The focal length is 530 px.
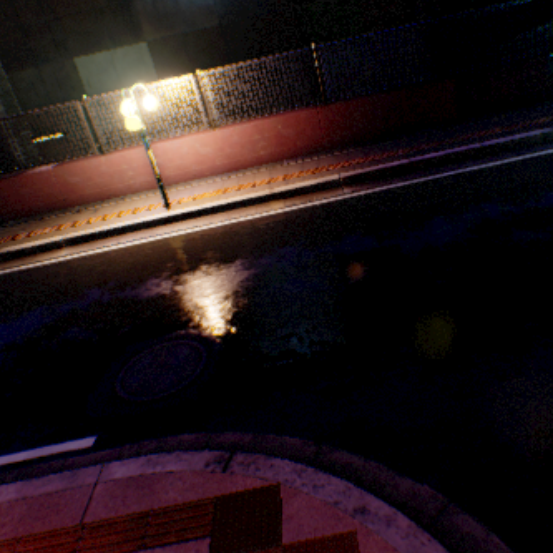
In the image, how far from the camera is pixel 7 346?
7.63 m

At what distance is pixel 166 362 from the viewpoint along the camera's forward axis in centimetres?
629

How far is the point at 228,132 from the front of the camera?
11.5m

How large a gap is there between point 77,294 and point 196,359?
10.9ft

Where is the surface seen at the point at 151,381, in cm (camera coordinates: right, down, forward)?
(-134, 110, 605)

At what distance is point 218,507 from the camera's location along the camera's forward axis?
4060 mm

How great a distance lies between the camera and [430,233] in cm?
751

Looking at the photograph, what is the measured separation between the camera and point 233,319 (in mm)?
6766

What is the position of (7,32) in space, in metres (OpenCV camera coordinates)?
(-10.45, -9.68, 20.78)

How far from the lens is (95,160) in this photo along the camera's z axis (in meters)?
11.8

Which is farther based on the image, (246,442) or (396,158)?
(396,158)

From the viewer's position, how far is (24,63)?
840 inches

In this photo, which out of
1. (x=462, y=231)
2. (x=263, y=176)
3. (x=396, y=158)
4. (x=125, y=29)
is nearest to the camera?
(x=462, y=231)

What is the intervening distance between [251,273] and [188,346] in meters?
1.71

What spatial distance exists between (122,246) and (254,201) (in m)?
2.60

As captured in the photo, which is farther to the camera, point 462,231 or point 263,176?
point 263,176

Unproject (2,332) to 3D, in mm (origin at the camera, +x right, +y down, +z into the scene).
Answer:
(-3912, 749, 8040)

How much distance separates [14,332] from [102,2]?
17.1m

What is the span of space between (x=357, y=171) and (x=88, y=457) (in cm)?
692

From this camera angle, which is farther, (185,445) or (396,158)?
(396,158)

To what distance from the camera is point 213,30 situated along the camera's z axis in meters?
20.6

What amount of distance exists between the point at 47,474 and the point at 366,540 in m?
3.11

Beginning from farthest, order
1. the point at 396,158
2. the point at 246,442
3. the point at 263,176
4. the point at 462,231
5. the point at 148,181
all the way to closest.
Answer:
the point at 148,181
the point at 263,176
the point at 396,158
the point at 462,231
the point at 246,442
